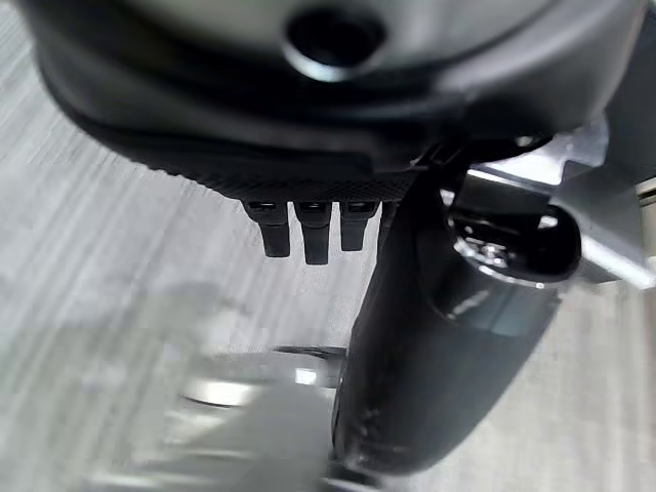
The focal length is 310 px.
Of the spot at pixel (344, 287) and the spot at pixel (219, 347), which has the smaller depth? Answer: The spot at pixel (219, 347)
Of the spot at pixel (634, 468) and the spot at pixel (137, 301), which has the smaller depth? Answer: The spot at pixel (137, 301)
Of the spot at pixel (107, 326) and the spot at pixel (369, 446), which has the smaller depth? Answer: The spot at pixel (369, 446)
